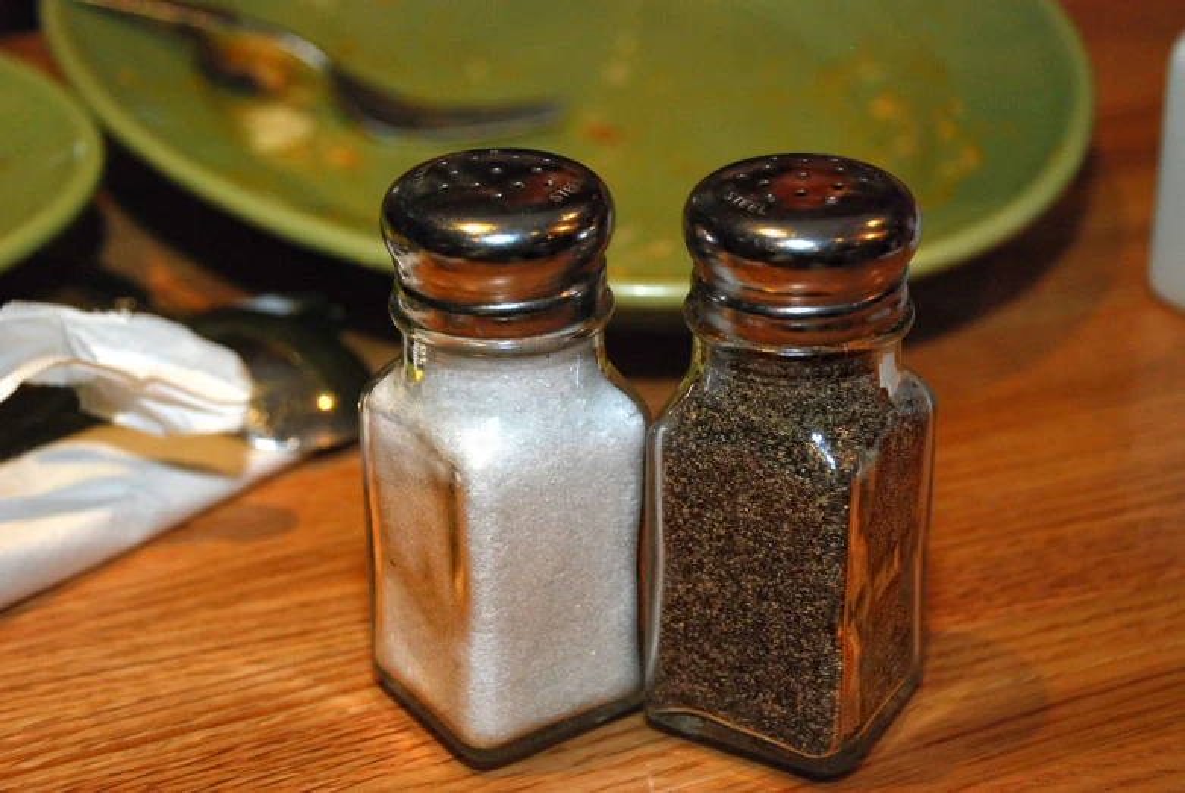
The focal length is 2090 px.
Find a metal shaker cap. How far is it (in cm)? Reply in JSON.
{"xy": [801, 249], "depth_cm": 32.0}
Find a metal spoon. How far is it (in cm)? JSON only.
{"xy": [292, 372], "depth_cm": 44.9}
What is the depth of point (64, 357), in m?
0.387
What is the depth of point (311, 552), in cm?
41.8
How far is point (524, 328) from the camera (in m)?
0.334
